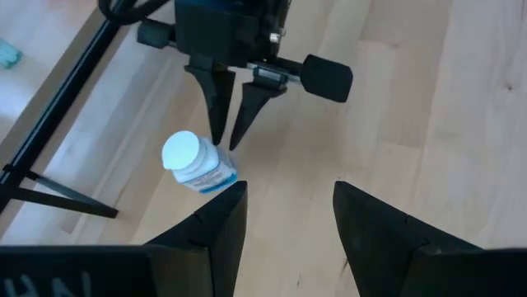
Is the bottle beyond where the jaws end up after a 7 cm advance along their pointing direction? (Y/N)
Y
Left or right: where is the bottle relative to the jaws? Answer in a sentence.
Measured against the claw, the bottle lies left.
